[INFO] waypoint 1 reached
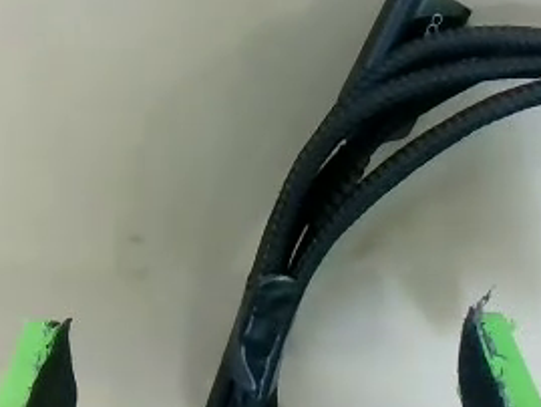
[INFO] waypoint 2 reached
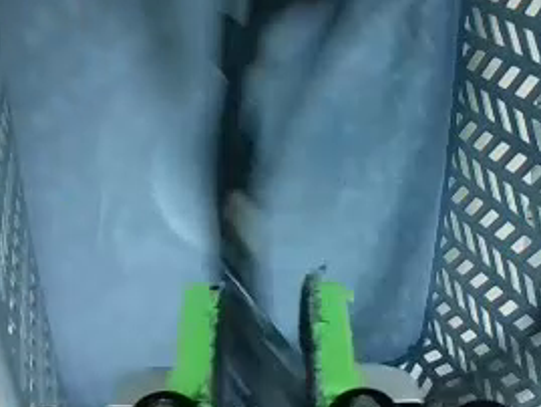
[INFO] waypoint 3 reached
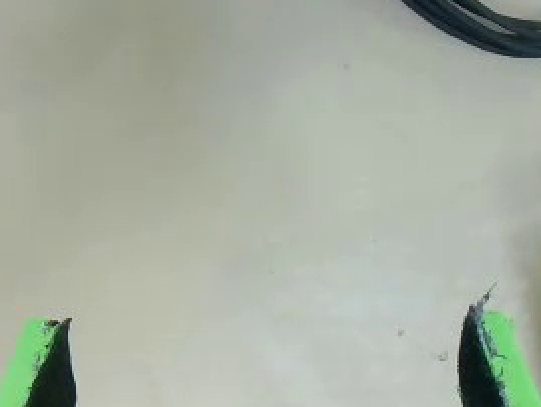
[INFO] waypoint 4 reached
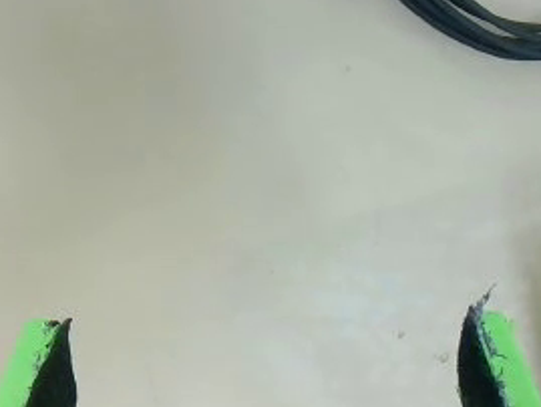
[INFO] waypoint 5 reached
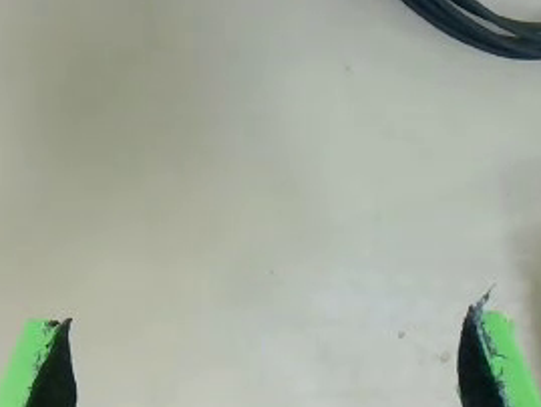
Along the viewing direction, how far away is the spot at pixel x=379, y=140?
33.3 cm.
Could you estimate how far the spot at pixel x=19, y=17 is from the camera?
30.7 cm.
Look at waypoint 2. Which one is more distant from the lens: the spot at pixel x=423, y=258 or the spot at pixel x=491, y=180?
The spot at pixel x=423, y=258.
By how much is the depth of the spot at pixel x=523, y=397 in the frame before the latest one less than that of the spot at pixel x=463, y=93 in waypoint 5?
23.1 cm.
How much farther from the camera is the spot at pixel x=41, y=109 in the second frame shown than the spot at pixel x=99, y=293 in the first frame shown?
10.4 cm.
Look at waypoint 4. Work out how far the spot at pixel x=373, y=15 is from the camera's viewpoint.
32.7 cm.
